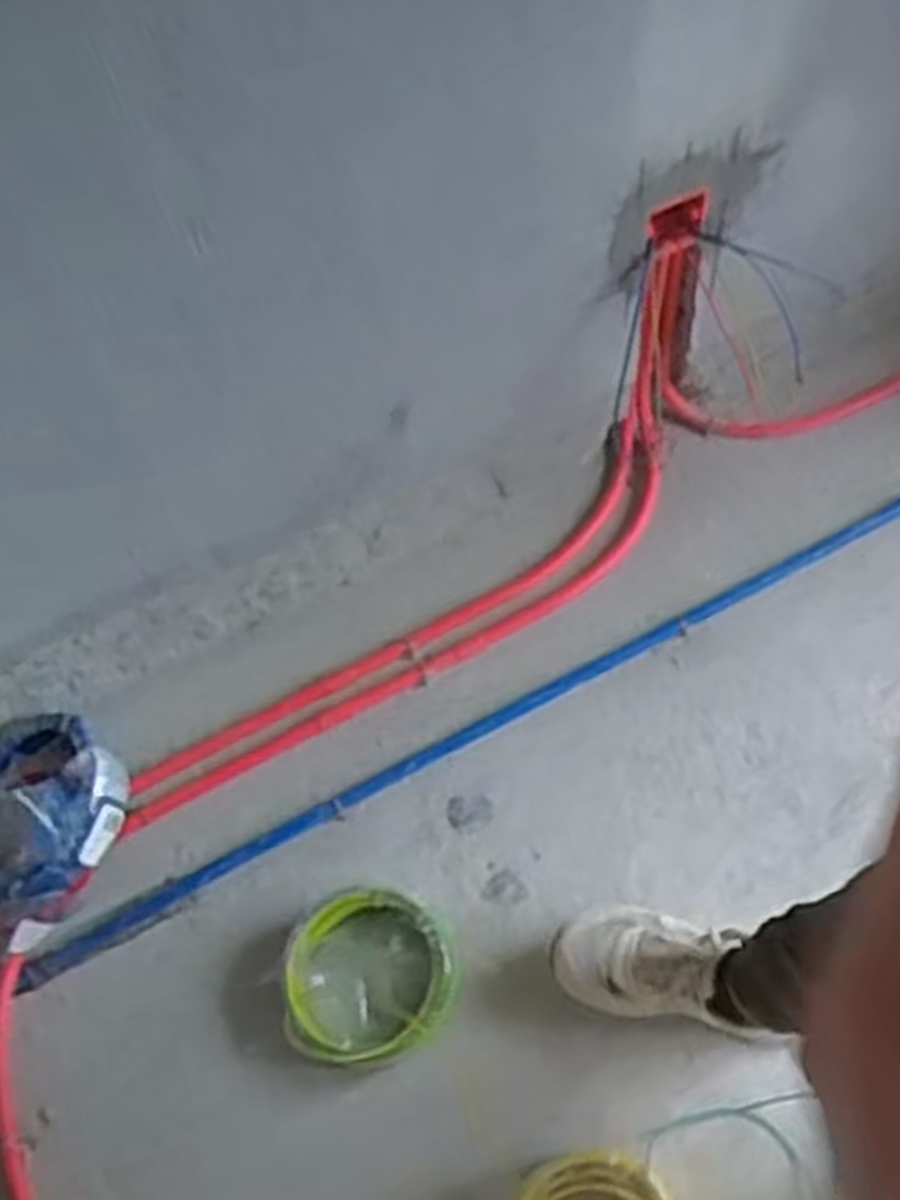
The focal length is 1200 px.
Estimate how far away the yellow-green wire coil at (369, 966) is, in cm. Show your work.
Edge pixels: (369, 887), (369, 1067)
True size ≈ 20.0 cm
Size in the image = 1067 − 887 = 180 px
Distance = focal length × true size ÷ size in the image = 1200 × 20.0 ÷ 180 = 133.3 cm
